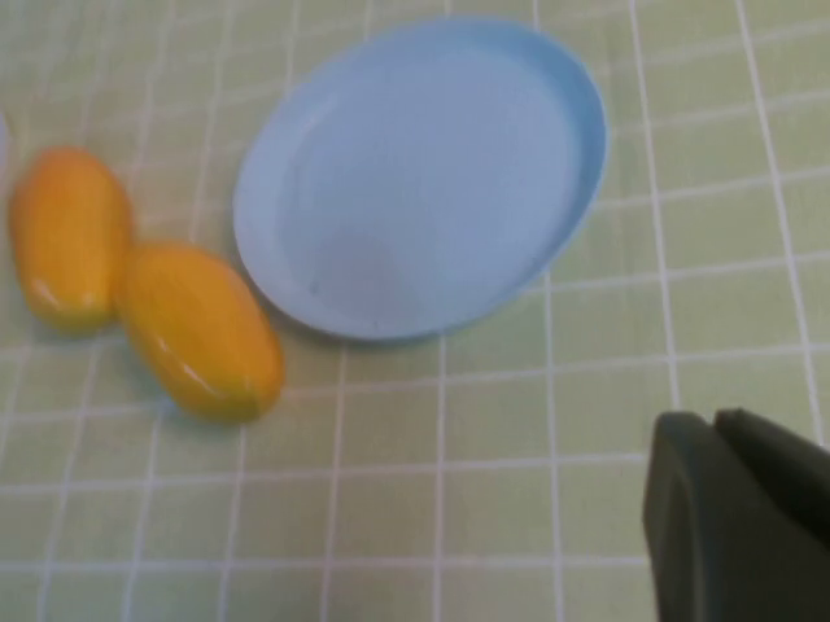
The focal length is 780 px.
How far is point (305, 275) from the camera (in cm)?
39.7
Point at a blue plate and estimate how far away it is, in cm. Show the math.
Pixel: (423, 169)
Opposite edges: (258, 287), (584, 70)
Size in pixels = sqrt((584 - 258)^2 + (287 - 70)^2) = 392 px
Physical size: about 18.8 cm
Distance from the camera = focal length * physical size / size in pixels = 780 * 18.8 / 392 = 37.4 cm
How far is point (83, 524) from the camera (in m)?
0.387
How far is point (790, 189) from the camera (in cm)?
33.5
